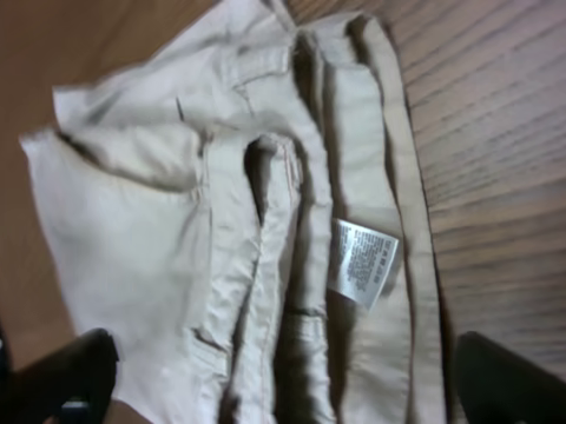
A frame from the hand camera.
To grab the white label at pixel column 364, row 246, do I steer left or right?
right
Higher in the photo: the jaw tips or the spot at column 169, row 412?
the jaw tips
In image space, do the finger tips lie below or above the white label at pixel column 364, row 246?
below
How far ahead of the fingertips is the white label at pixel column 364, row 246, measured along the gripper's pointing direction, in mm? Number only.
98
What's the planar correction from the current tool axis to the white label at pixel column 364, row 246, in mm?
right: 40; down: 26
